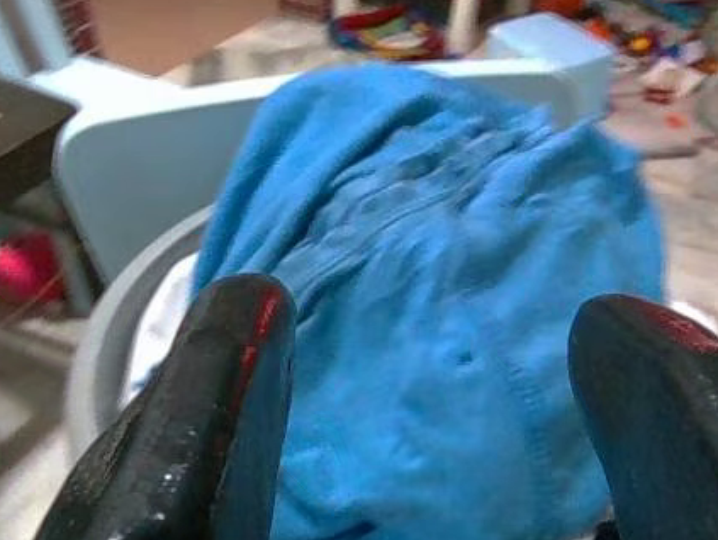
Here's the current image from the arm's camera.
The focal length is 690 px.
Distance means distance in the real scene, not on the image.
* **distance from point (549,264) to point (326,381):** 113 millimeters
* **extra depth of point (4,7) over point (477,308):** 891 millimeters
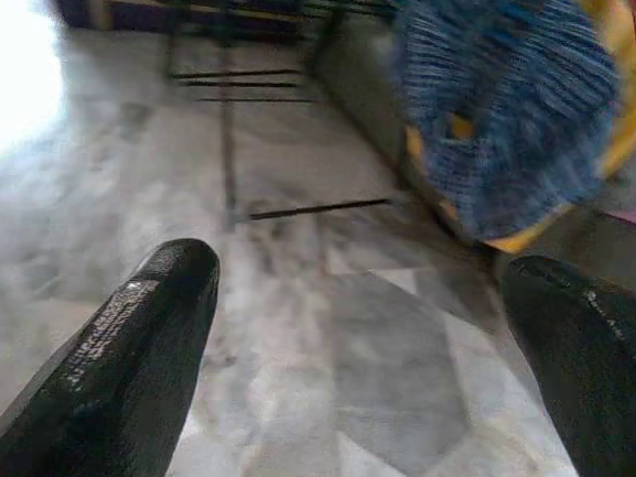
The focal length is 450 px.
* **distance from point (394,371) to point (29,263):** 829 millimeters
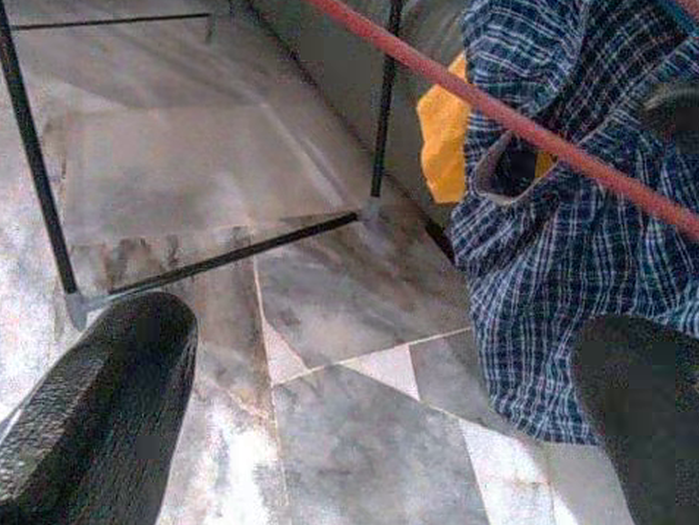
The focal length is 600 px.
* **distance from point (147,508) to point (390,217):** 1100 millimeters
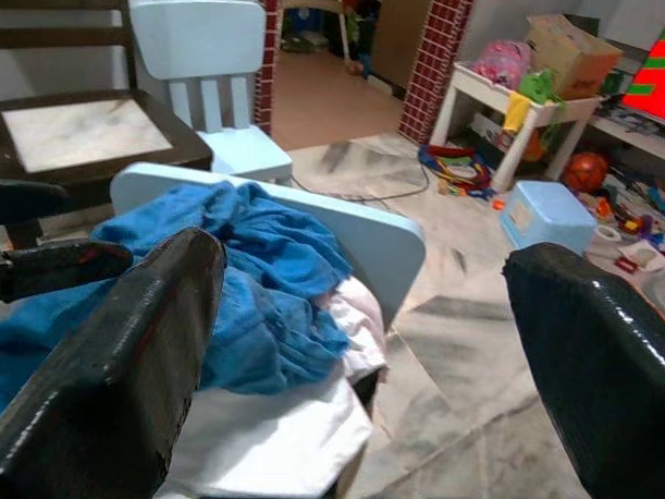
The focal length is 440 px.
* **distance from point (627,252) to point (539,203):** 431 millimeters
